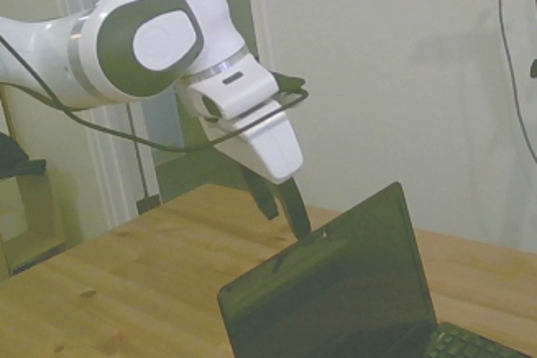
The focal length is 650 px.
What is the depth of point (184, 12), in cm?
60.2
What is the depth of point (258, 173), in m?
0.781
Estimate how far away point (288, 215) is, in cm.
70.1
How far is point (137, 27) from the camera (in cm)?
56.4
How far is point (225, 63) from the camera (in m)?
0.653
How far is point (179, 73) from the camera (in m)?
0.601
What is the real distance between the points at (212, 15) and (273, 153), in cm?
15.0
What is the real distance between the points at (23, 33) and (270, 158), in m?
0.265
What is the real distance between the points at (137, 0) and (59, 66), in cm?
9.9
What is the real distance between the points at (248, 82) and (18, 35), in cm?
22.2
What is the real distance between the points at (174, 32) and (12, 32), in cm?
15.8
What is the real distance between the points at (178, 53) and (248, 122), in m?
0.095
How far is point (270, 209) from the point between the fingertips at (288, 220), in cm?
4.1
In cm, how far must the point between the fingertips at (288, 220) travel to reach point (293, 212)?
6.3
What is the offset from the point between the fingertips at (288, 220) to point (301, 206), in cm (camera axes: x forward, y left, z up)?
-5.7, -1.6, 2.6
